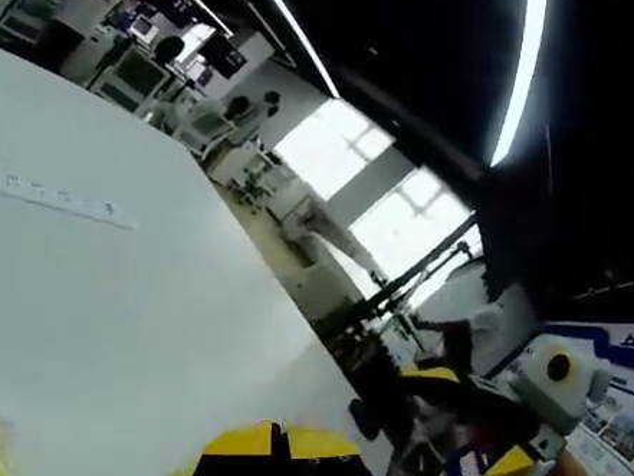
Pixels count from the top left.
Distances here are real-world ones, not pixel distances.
Tell me the distance between the spot at pixel [446, 220] and the spot at pixel [311, 298]. No need to be exact. Tell me briefly.
About 2.9 m, straight-line.

Tell me the distance from the viewpoint to the spot at pixel [446, 220]. No need to be exact. Tell me briefly.
Maybe 4.7 m.

How far off is the spot at pixel [401, 269] from whoever took this picture? No need to be exact. Tell me briefly.
Roughly 4.7 m from the viewpoint.

What distance separates the spot at pixel [424, 187] from the camera? No need to be exact. Tell me briefly.
4.9 m.

the depth at the spot at pixel [250, 399]? No need to be exact. Tell me briefly.
Looks like 0.3 m.

checking depth order, the spot at pixel [240, 272] or the spot at pixel [311, 298] nearer the camera? Tell me briefly.
The spot at pixel [240, 272] sits closer.

Using depth, how far is the spot at pixel [240, 272] from the spot at pixel [424, 268]? No need to be exact. Tell me briefly.
It comes to 0.6 m.

I want to know how far the spot at pixel [424, 268] is from the camera. No need to be exact. Tell me briefly.
About 0.9 m.

